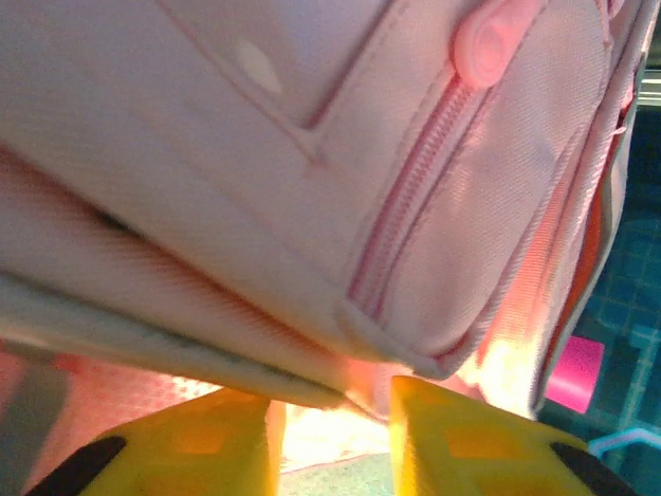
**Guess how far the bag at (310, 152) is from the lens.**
Approx. 7.0 cm.

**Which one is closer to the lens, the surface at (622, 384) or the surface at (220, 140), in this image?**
The surface at (220, 140).

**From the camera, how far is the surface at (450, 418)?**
Approx. 7.1 cm.

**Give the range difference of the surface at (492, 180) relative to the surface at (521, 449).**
Approx. 3.7 cm.

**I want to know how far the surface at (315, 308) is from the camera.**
Approx. 7.3 cm.

